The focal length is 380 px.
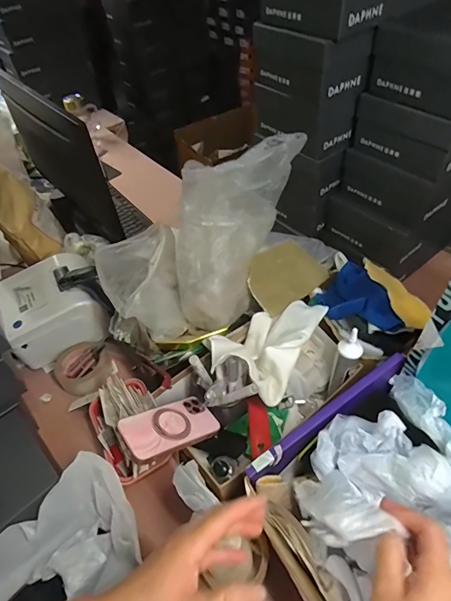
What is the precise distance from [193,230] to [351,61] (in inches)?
14.50

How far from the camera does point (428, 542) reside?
303 millimetres

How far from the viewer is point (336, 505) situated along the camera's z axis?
0.35 metres

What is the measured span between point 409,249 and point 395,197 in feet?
0.36

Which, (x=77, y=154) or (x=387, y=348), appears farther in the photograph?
(x=77, y=154)

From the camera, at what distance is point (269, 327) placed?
66.5cm

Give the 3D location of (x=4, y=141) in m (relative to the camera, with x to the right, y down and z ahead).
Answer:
(-0.666, -0.478, 1.152)

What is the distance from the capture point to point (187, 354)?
2.062 ft

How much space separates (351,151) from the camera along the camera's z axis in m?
0.73

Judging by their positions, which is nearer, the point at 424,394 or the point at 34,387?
the point at 424,394

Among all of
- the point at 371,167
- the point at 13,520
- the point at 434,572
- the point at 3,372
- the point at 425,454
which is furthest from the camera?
the point at 371,167

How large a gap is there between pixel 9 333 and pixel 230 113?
5.778 feet

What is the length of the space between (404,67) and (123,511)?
2.620 ft

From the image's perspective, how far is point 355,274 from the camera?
680mm

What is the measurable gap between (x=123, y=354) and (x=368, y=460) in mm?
508

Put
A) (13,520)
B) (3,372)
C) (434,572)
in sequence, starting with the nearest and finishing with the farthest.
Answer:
1. (434,572)
2. (13,520)
3. (3,372)

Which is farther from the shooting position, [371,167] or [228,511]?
[371,167]

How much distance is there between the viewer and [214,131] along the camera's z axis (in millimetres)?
2037

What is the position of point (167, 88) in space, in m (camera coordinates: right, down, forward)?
(-0.265, -0.965, 1.743)

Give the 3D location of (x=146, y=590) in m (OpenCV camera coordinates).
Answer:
(-0.059, 0.217, 0.286)

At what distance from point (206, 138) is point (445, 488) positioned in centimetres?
197.3

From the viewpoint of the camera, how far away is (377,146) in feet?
2.25

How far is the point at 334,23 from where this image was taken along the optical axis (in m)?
0.55
